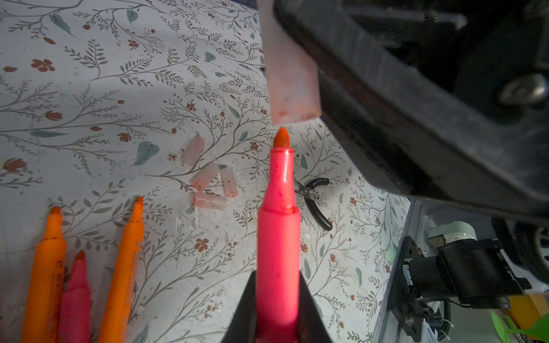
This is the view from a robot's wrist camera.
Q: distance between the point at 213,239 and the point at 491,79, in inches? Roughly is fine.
9in
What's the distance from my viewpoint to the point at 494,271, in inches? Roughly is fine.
10in
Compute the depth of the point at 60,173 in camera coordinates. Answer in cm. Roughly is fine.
16cm
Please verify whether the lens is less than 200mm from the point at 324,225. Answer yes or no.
no
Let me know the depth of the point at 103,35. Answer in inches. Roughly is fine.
10in
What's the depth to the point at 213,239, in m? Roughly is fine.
0.21m
